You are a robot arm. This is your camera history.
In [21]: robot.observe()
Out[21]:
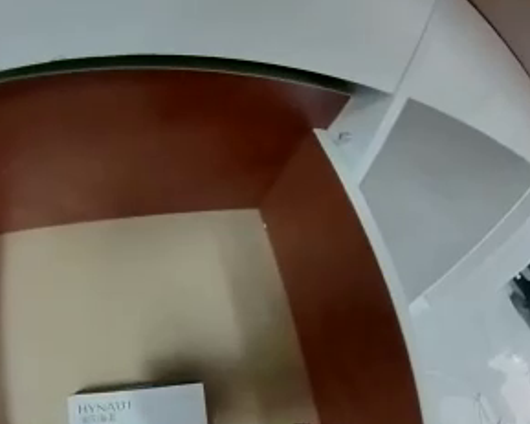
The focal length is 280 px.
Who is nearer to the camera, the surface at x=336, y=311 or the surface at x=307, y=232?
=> The surface at x=336, y=311
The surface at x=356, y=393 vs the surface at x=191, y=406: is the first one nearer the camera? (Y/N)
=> N
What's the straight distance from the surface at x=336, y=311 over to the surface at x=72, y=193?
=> 204 millimetres
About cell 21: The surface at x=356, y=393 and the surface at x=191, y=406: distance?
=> 112 millimetres
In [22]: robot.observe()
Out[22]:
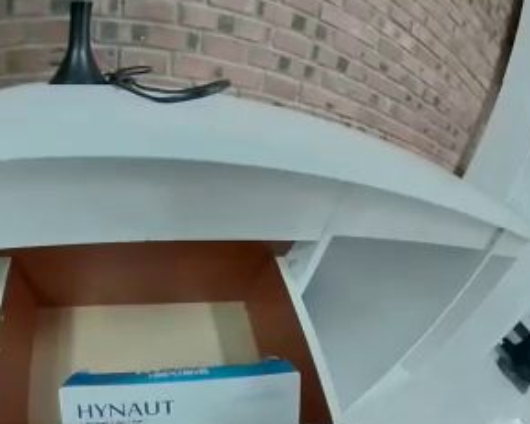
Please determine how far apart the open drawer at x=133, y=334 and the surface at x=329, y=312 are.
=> 802 millimetres
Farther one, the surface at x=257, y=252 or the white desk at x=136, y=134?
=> The surface at x=257, y=252
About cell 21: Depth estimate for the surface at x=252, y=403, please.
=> 175 millimetres
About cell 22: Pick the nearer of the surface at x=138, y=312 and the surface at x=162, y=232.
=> The surface at x=162, y=232
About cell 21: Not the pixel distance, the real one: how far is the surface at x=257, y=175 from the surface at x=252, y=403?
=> 179 millimetres
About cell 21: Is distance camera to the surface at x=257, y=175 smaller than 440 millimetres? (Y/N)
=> Y
